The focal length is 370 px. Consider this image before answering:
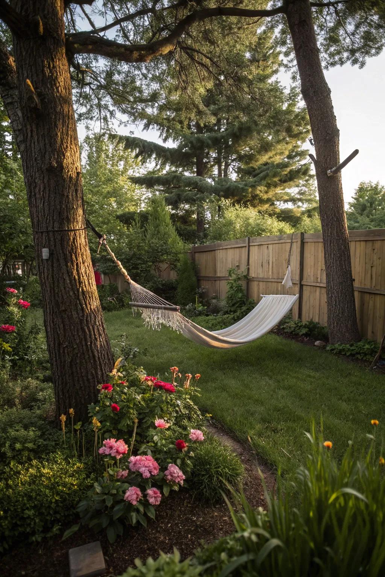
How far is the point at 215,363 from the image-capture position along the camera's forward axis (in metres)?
4.16

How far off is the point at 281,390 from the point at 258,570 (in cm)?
240

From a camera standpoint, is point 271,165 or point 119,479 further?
point 271,165

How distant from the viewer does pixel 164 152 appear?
13305mm

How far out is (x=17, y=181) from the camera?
8.57 meters

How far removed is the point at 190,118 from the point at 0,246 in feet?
12.0

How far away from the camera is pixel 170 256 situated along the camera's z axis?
958 cm

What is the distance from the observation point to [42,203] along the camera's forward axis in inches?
88.9

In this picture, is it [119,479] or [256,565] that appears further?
[119,479]

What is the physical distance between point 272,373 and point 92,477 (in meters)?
2.41

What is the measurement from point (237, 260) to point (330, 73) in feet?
11.1

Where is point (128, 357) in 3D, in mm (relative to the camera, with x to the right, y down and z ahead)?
(-561, 601, 3256)

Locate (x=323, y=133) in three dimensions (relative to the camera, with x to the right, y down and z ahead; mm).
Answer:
(1620, -1923, 4598)

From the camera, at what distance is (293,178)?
14.1 m

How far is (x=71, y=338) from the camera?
7.45 ft

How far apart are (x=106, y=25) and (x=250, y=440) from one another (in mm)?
3946

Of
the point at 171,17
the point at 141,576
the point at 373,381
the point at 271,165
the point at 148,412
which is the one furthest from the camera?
the point at 271,165

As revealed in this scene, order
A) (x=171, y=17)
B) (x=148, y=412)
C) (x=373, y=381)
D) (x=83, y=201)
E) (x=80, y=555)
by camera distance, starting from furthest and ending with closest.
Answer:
(x=171, y=17) > (x=373, y=381) > (x=83, y=201) > (x=148, y=412) > (x=80, y=555)

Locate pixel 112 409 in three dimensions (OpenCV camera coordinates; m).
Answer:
(-0.40, 0.60, 1.85)

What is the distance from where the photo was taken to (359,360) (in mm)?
4121

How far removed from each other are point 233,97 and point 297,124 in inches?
352

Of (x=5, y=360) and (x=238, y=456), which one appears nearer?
(x=238, y=456)

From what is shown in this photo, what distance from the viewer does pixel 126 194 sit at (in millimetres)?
19062
